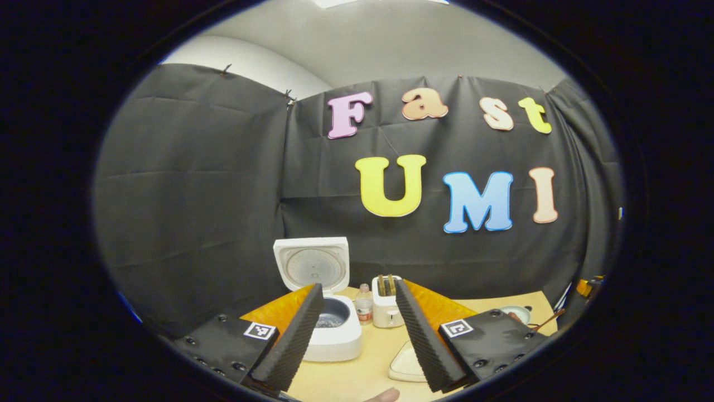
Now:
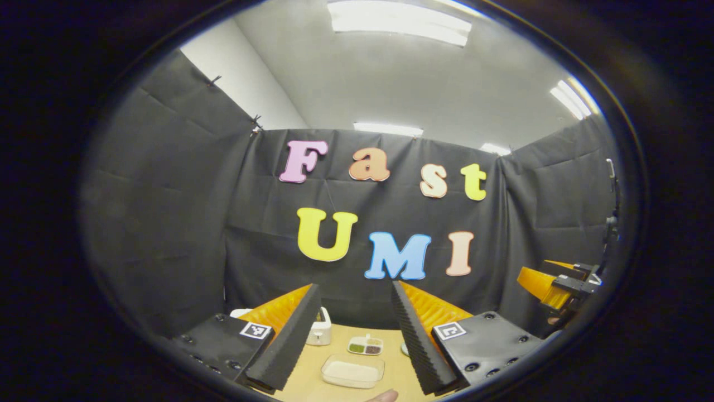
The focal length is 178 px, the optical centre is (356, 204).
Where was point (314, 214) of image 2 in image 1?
[375, 163]
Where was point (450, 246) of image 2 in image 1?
[533, 185]
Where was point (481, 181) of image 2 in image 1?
[541, 114]
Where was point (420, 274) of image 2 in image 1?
[507, 223]
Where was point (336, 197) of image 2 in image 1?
[396, 141]
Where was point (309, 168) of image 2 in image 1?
[358, 119]
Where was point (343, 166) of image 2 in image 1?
[394, 110]
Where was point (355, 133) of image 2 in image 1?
[396, 79]
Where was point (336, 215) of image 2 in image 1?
[400, 160]
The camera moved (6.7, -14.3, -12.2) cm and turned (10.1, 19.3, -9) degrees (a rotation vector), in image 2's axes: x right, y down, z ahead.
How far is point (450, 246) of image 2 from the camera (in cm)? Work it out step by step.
In image 1: (533, 185)
Lens distortion: too large to triangulate
Estimated depth ~ 90.2 cm
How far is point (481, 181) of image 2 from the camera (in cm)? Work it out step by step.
In image 1: (541, 114)
Lens distortion: too large to triangulate
Estimated depth ~ 97.6 cm
